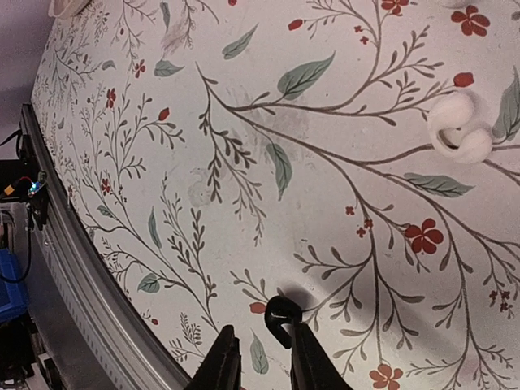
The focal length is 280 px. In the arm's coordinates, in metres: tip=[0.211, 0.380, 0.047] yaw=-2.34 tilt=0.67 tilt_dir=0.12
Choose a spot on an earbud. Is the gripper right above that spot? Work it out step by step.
Earbud: at (465, 145)
Spot straight below the gripper: (306, 298)
Offset right in the image ≈ 0.068 m
Offset up in the image ≈ 0.068 m
Image right, in the arm's axes = (cos(yaw), sin(yaw)) = (cos(-2.34), sin(-2.34)) = (-0.696, -0.718)
Image up, in the arm's axes = (-sin(yaw), cos(yaw)) = (0.718, -0.696)
Move = offset right · image right + offset up · image up = 0.068 · (-0.696, -0.718) + 0.068 · (0.718, -0.696) = (0.001, -0.096) m
Target = tip + move = (0.211, 0.380) + (0.001, -0.096) = (0.212, 0.284) m
Distance to move = √(0.001² + (-0.096)²) = 0.096 m
Lined up (within 0.02 m)? 0.096 ≥ 0.02, so no
